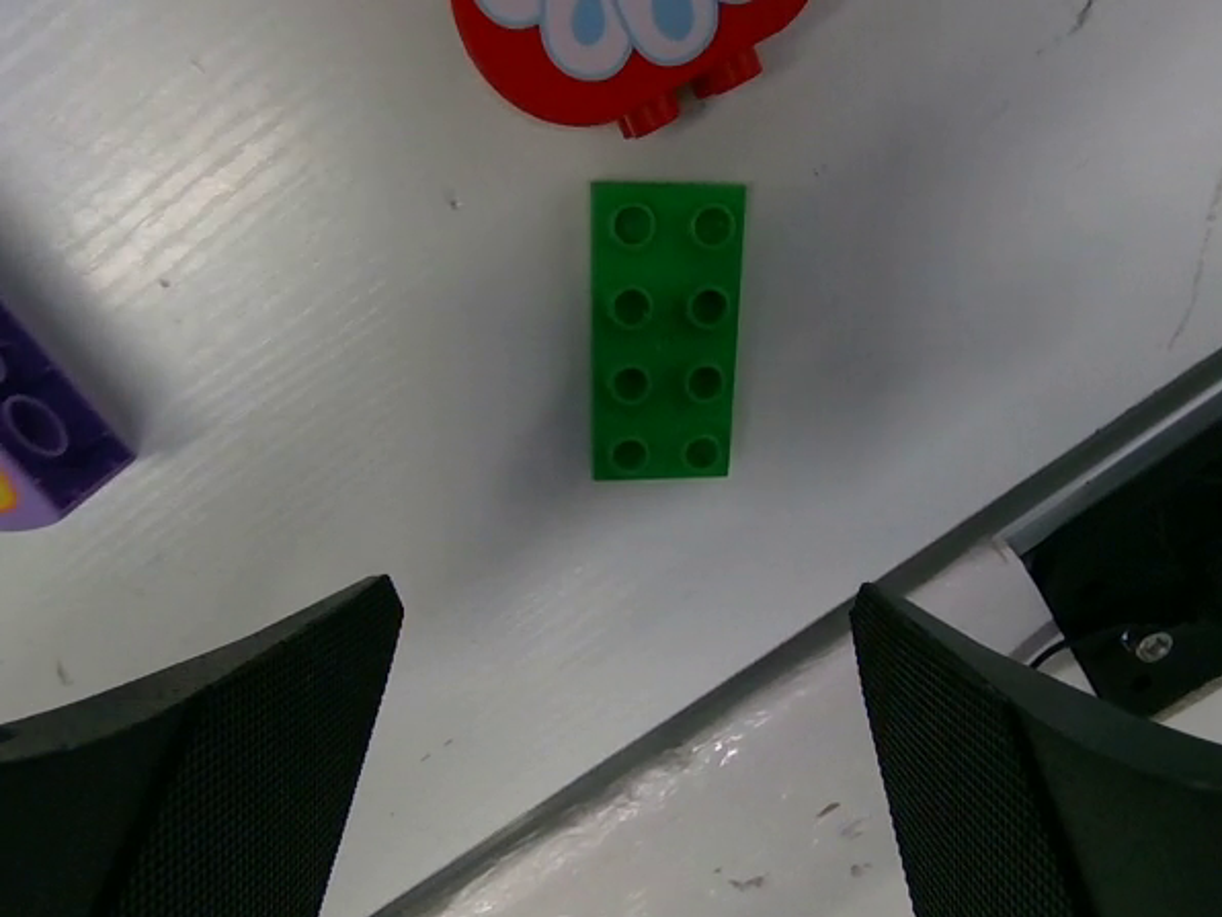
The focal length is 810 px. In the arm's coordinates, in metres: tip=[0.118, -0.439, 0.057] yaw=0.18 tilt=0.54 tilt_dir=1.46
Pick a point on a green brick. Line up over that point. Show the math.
Green brick: at (667, 331)
Spot straight below the gripper: (597, 501)
Gap right in the image ≈ 0.014 m
Gap up in the image ≈ 0.042 m
Image right, in the arm's axes = (cos(yaw), sin(yaw)) = (cos(0.18), sin(0.18)) = (0.984, 0.179)
Image up, in the arm's axes = (-sin(yaw), cos(yaw)) = (-0.179, 0.984)
Move = gap right × image right + gap up × image up = 0.014 × (0.984, 0.179) + 0.042 × (-0.179, 0.984) = (0.006, 0.044) m
Target = tip + move = (0.118, -0.439) + (0.006, 0.044) = (0.124, -0.395) m
Length of the move = √(0.006² + 0.044²) = 0.044 m
Lined up already (within 0.02 m)? 0.044 ≥ 0.02, so no
